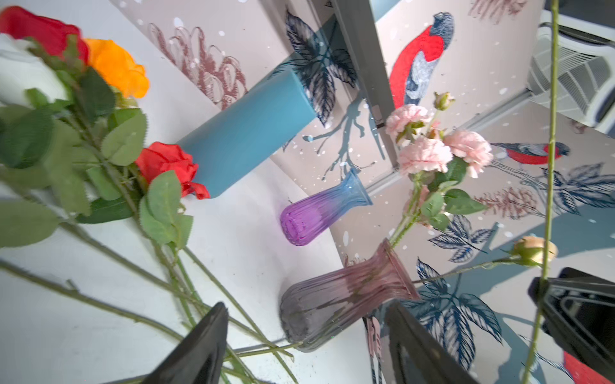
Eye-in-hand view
If your gaze crosses the photo side to side and lands on the purple-blue vase earlier than the pink bloom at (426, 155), which edge is it heading toward, left or right? right
If the two objects were actually the same size, which would look bigger in the image, the pink bloom or the purple-blue vase? the pink bloom
Would a rightward swipe starting at the purple-blue vase, as seen by the camera, head toward the pink bloom? yes
In a camera frame with z pointing forward, is the z-offset from the purple-blue vase to the pink bloom positive or negative? negative
